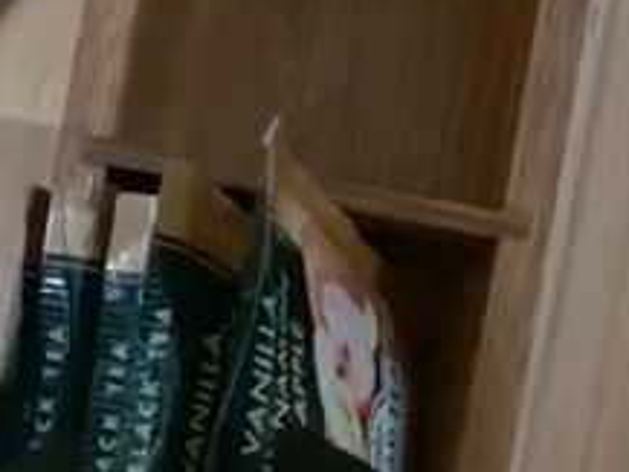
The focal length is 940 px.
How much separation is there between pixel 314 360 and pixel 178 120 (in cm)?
7.6

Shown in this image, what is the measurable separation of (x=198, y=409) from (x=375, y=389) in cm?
3.5

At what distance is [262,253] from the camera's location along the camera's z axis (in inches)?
5.03

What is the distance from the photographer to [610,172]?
0.214 m

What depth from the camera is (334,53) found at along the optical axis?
20.0 centimetres

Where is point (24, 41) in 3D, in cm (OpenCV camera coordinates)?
(-6.0, -4.1, 19.1)

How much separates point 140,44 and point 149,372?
0.087 metres

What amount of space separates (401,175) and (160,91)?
0.168 feet

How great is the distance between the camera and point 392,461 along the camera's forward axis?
151mm

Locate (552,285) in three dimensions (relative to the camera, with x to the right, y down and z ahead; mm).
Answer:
(47, 11, 210)

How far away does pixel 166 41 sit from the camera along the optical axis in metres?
0.191

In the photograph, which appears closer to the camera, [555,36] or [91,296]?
[91,296]

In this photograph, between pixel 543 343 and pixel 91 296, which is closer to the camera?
pixel 91 296

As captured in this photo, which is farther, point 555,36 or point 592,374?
point 592,374

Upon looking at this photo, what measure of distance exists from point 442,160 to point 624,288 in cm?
4.7

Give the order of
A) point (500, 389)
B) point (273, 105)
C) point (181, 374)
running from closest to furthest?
1. point (181, 374)
2. point (500, 389)
3. point (273, 105)

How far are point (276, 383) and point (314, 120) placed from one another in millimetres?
83

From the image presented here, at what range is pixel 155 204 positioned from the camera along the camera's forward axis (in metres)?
0.129

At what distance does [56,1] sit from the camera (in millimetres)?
193

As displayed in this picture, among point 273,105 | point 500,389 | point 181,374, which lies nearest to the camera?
point 181,374

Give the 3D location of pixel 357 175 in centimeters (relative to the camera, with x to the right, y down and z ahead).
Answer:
(0.8, -1.2, 19.7)

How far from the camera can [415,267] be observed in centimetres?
16.8

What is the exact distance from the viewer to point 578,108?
215mm
